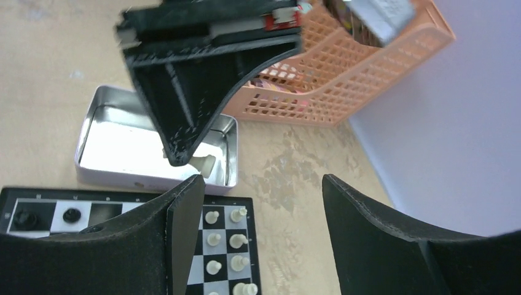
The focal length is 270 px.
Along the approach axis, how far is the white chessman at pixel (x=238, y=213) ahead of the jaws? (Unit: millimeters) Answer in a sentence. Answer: Along the gripper's pointing direction, the white chessman at pixel (x=238, y=213) lies ahead of the fingertips by 86 mm.
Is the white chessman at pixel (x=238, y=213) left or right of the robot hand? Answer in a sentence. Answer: Relative to my fingers, the white chessman at pixel (x=238, y=213) is on my left.
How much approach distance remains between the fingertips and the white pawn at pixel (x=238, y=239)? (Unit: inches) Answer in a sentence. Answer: The white pawn at pixel (x=238, y=239) lies ahead of the gripper tips, along the gripper axis, by 1.9 in.
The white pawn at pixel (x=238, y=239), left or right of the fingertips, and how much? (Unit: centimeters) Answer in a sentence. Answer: To be in line with the white pawn at pixel (x=238, y=239), the fingertips should slide 3.5 cm left.
